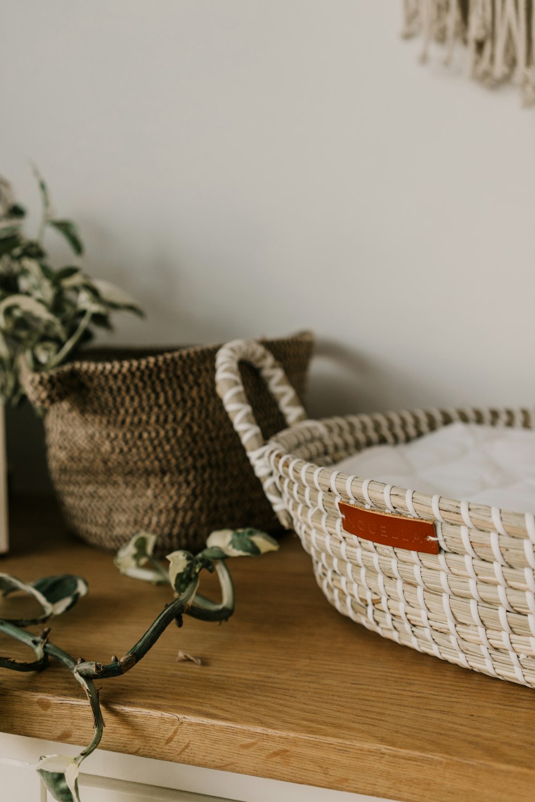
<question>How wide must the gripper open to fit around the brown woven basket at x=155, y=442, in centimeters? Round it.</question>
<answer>23 centimeters</answer>
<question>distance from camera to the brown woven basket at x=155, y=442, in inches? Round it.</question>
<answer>33 inches</answer>
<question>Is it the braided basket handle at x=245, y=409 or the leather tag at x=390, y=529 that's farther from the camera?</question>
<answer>the braided basket handle</answer>
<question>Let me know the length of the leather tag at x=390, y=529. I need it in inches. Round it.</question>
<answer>3 inches</answer>
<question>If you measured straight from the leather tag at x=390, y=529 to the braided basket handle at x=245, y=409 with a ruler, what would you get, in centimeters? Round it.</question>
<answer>20 centimeters</answer>
